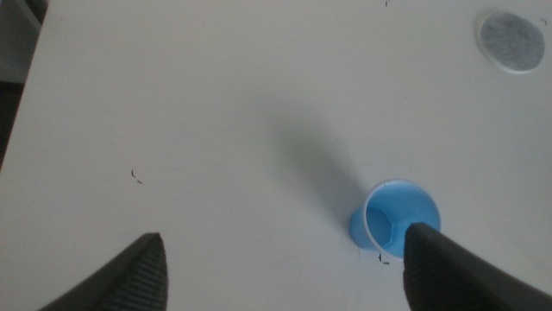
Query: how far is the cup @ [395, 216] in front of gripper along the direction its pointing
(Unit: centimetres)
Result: 24.4 cm.
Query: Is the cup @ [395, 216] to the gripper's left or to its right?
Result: Right.
